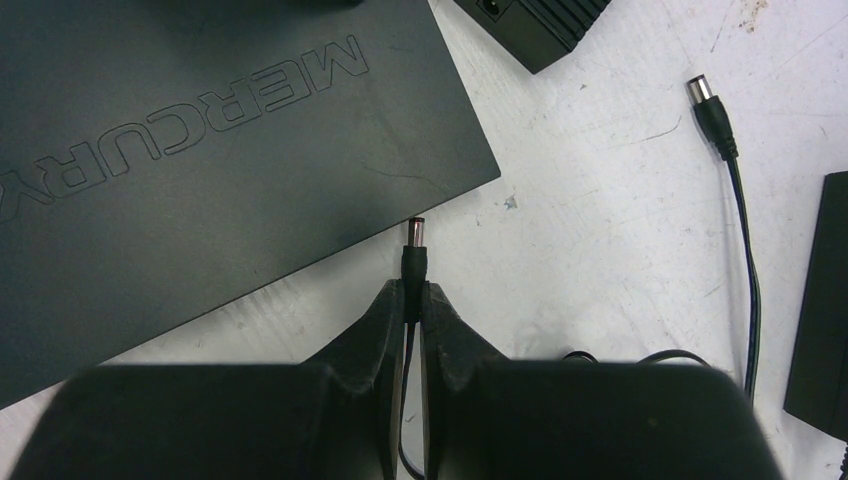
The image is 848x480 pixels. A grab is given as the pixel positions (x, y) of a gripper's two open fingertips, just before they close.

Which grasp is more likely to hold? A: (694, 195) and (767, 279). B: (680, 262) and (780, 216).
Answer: B

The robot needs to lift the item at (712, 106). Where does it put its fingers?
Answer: [[702, 235], [757, 219]]

